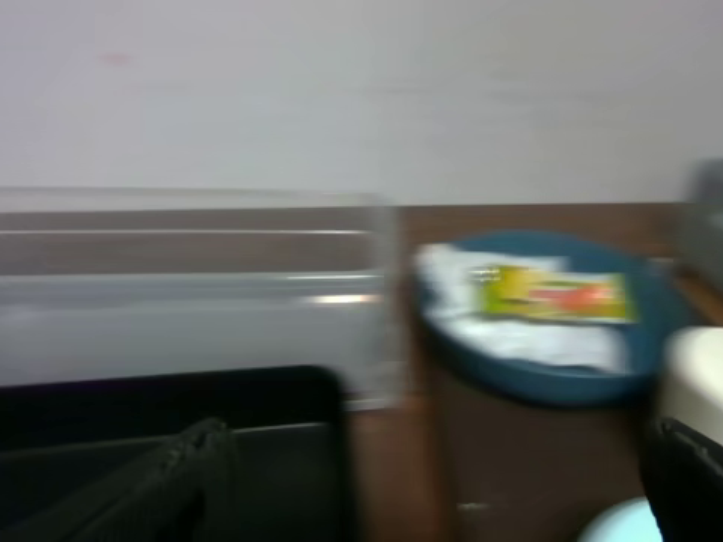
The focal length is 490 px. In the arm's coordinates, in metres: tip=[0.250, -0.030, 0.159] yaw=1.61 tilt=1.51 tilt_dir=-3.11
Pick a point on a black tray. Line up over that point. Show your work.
Black tray: pixel (42, 437)
Spot straight below the gripper: below the image
Offset right in the image ~ -0.215 m
Offset up in the image ~ 0.128 m
Image right, in the arm's axes = (cos(yaw), sin(yaw)) = (cos(1.61), sin(1.61)) = (-0.039, 0.999)
Image up, in the arm's axes = (-sin(yaw), cos(yaw)) = (-0.999, -0.039)
Move = offset right * image right + offset up * image up = -0.215 * (-0.039, 0.999) + 0.128 * (-0.999, -0.039) = (-0.119, -0.220) m
New position = tip + move = (0.250, -0.030) + (-0.119, -0.220) = (0.131, -0.250) m
Distance to move = sqrt((-0.119)**2 + (-0.220)**2) = 0.250 m
Lined up before the move (within 0.02 m)? 0.250 >= 0.02, so no
